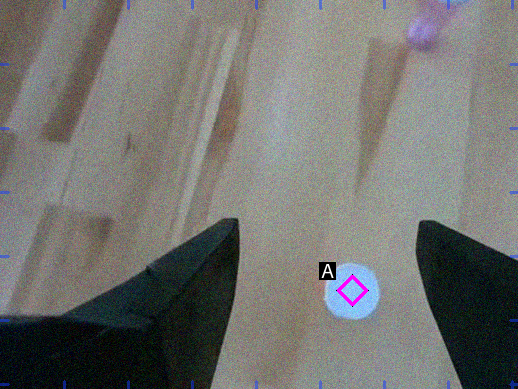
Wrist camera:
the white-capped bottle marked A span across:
2.7 cm
